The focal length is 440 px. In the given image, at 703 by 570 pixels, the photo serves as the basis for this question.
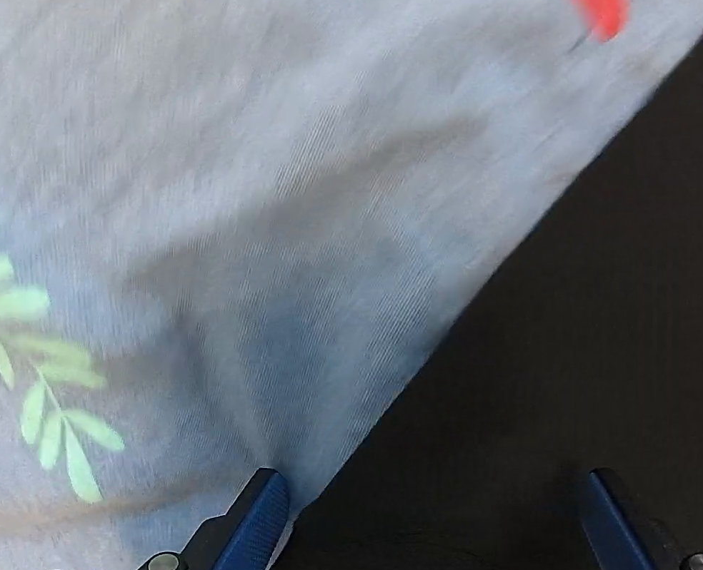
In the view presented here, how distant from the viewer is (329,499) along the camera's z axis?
0.117m

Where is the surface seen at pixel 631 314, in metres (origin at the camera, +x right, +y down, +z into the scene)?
(0.090, 0.007, 0.120)

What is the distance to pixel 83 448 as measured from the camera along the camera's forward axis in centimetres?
11.0

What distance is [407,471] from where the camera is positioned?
11.7cm

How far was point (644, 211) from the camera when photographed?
118 mm

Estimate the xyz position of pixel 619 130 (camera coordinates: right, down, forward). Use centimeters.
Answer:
(8.1, -5.3, 11.3)

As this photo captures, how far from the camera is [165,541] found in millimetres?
114

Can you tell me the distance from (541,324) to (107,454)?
0.447 ft

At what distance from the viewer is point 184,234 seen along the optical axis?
107 millimetres

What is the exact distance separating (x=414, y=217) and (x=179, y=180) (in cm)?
6.2

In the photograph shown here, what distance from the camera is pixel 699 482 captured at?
0.126 metres

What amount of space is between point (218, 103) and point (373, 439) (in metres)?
0.101

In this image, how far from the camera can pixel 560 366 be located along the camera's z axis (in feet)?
0.389

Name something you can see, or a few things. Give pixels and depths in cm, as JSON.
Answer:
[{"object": "pants", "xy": [606, 320], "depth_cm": 11.9}]
